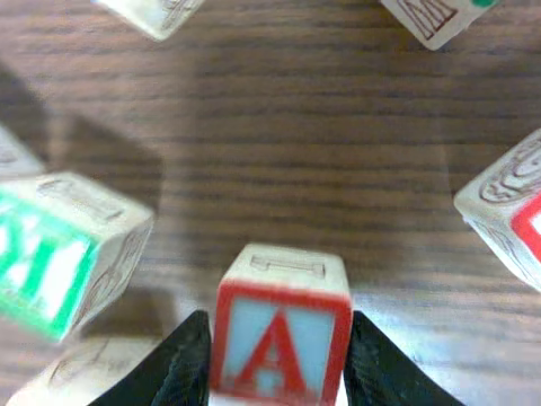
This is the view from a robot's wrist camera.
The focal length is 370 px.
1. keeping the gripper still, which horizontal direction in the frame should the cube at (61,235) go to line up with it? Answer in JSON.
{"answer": "right"}
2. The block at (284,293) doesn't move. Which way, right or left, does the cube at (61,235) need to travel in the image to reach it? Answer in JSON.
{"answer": "right"}
